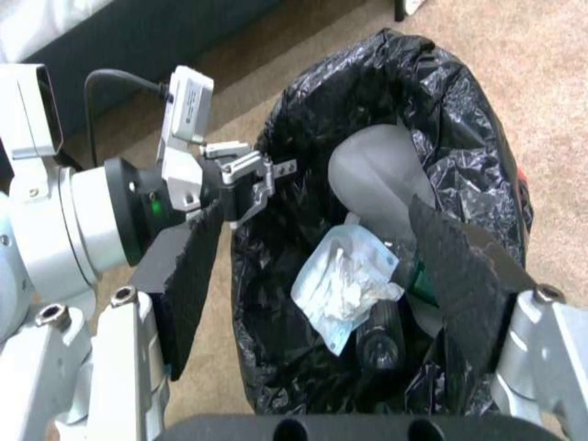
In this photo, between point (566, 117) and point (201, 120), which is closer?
point (201, 120)

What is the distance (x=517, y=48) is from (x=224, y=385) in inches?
32.77

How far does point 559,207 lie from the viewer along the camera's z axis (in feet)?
1.69

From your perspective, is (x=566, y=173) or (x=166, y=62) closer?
(x=566, y=173)

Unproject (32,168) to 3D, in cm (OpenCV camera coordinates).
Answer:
(-19.0, -2.7, 21.6)

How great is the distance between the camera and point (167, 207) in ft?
0.84

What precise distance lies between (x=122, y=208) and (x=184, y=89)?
88 millimetres

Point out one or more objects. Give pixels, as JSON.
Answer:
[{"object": "bottle", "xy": [380, 339]}]

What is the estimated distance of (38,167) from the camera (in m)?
0.22

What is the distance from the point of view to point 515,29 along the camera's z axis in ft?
2.25

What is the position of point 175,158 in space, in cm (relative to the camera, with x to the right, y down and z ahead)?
(-10.1, -3.8, 25.3)

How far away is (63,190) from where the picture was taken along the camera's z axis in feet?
0.74

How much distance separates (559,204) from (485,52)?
0.32 m

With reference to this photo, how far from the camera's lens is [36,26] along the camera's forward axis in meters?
0.59

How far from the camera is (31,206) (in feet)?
0.71

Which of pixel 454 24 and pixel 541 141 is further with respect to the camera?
pixel 454 24

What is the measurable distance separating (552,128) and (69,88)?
1002 mm

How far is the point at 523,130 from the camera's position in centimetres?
58.9
